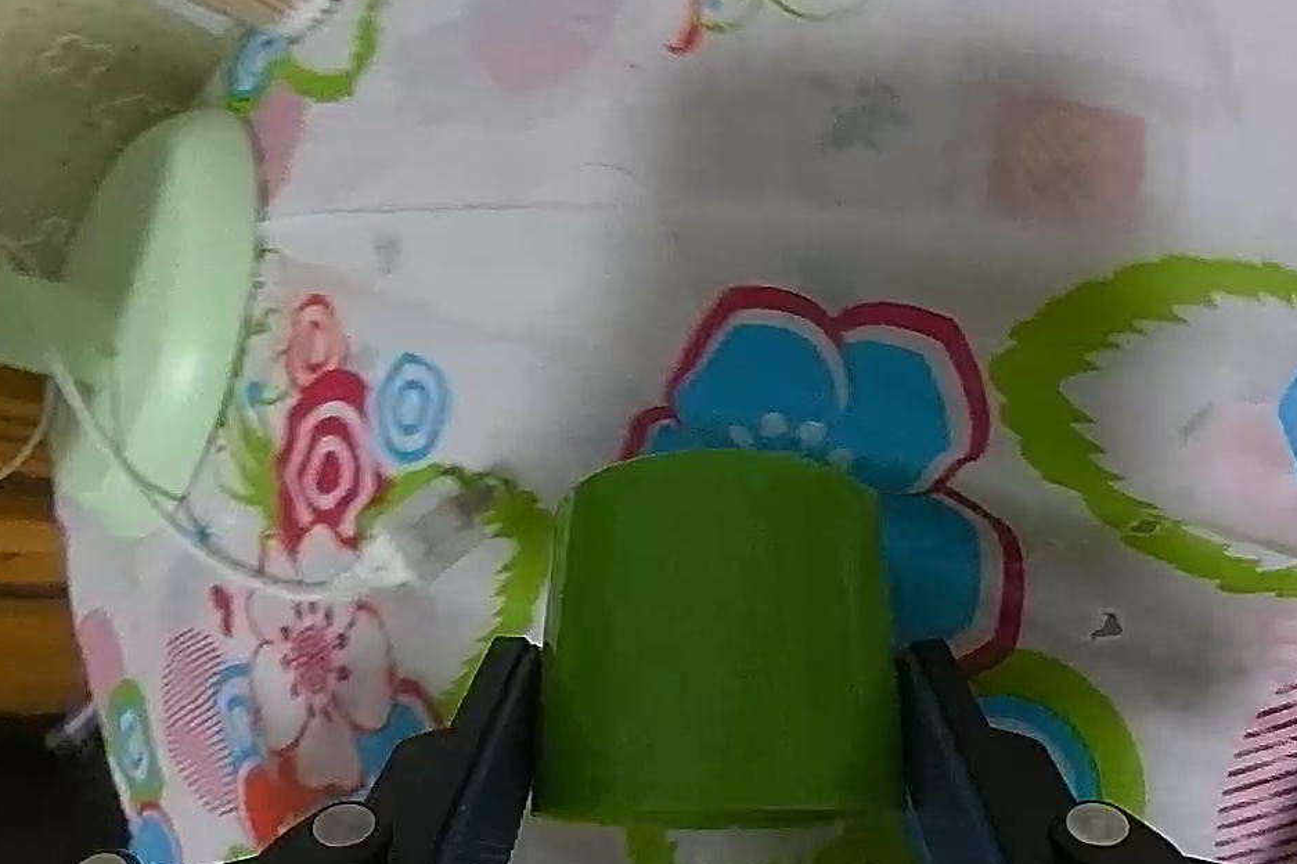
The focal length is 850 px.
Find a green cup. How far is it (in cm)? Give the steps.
Location: (720, 632)
Endpoints: (717, 450), (717, 827)
Apparent size = 827 - 450 = 377 px
True size: about 4.7 cm
Distance = focal length * true size / apparent size = 850 * 4.7 / 377 = 10.6 cm
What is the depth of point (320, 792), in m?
0.205
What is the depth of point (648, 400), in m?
0.169
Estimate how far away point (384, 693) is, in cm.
19.6
